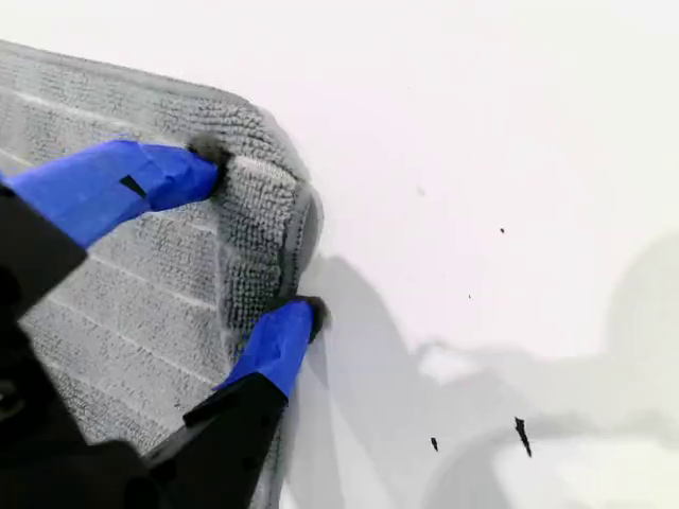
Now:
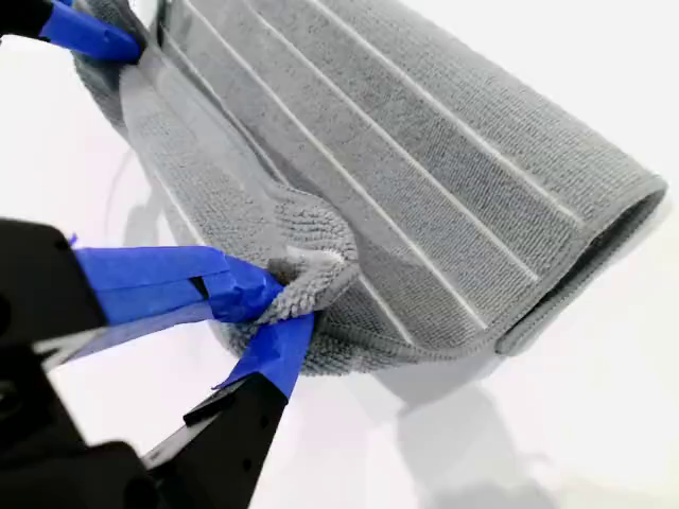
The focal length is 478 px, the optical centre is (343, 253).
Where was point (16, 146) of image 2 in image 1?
out of view
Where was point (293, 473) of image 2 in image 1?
out of view
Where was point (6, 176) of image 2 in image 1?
out of view
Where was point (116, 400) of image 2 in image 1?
out of view
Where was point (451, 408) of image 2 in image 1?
out of view
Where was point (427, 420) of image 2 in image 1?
out of view
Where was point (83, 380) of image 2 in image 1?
out of view
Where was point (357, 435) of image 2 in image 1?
out of view
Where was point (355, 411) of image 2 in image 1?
out of view
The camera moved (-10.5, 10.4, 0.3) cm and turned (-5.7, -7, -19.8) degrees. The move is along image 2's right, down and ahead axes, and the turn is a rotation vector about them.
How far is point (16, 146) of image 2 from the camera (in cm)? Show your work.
Same point in image 1: out of view, so can't triangulate
Estimated depth ≈ 42.7 cm
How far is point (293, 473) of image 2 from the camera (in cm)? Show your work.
Same point in image 1: out of view, so can't triangulate
Estimated depth ≈ 24.0 cm
